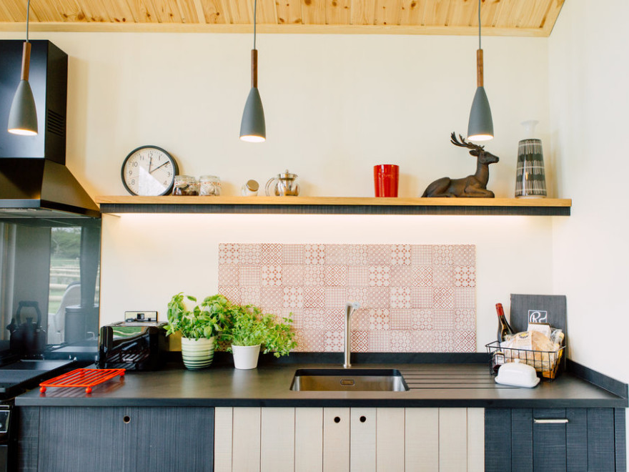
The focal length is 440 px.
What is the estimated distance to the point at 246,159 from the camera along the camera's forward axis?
8.23 ft

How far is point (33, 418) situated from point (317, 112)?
2.01 m

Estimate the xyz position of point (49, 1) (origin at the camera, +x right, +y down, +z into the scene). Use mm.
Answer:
(-1456, -1288, 2423)

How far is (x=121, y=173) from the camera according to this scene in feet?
8.18

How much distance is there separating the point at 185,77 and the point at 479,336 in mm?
2249

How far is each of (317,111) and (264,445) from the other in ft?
5.76

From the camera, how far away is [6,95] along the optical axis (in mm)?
2394

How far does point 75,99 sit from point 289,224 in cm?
143

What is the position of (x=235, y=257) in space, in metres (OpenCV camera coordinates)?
(-0.45, 0.12, 2.49)

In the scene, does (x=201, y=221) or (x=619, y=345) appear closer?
(x=619, y=345)

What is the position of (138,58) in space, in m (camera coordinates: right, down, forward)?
(-1.02, -1.03, 2.55)

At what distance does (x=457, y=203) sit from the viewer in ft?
7.32

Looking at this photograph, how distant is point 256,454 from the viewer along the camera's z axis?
1820 mm

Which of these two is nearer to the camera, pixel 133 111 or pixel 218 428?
pixel 218 428

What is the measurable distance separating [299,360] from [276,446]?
2.15ft

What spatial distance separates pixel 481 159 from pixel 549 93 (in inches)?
25.4

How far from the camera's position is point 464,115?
2.50 meters

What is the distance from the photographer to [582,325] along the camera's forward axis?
2142 millimetres

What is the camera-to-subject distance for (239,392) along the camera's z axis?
6.19ft

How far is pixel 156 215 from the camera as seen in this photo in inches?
98.9
